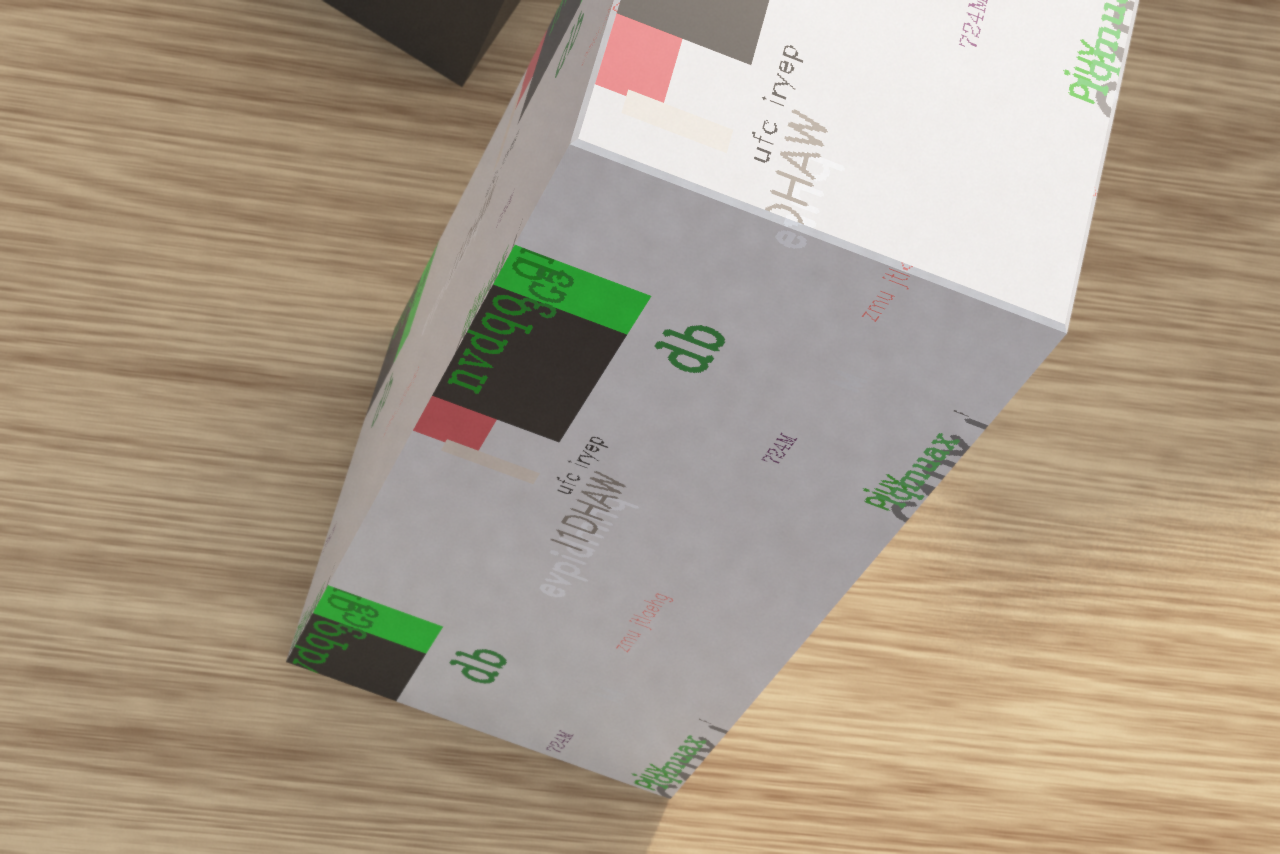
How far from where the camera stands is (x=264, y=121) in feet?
2.353

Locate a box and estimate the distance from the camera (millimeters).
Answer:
(705, 354), 547 millimeters

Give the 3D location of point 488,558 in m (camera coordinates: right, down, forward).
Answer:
(-0.025, 0.022, 0.617)

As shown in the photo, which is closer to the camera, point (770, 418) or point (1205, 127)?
point (770, 418)

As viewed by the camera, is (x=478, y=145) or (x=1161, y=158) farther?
(x=1161, y=158)

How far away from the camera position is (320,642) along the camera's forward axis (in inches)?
25.93

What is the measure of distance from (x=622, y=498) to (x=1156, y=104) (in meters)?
0.235

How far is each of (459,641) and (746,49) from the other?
158 mm

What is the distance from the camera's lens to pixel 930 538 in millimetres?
720

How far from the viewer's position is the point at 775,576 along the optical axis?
0.599 metres

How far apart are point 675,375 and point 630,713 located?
115mm

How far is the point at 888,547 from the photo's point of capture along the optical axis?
71.6 centimetres

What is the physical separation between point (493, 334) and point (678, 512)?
50mm

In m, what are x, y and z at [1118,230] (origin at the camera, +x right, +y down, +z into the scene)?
(0.097, -0.040, 0.765)

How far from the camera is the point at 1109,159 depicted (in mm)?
772

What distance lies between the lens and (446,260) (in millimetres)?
643

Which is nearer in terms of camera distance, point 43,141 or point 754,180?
point 754,180

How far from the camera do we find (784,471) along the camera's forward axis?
22.44 inches
